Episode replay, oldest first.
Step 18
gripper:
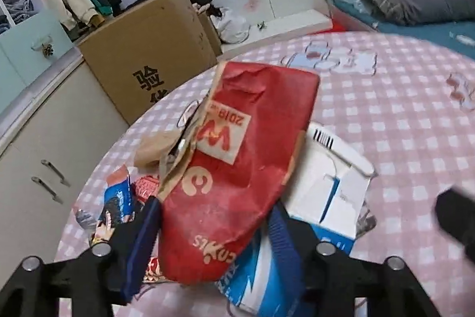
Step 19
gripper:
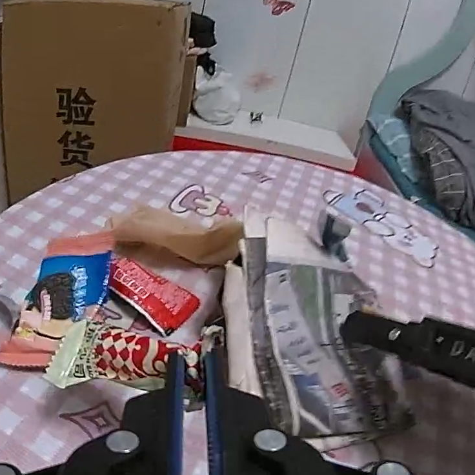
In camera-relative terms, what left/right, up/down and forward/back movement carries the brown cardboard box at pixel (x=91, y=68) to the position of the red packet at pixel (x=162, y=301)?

right: 21.6 cm, down: 48.2 cm, back: 60.0 cm

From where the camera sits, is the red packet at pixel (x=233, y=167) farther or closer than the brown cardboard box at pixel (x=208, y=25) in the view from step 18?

closer

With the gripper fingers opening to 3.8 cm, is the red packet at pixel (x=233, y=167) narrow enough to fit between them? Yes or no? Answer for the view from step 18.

no

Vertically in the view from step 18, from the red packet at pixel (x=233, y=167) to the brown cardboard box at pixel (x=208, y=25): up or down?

up

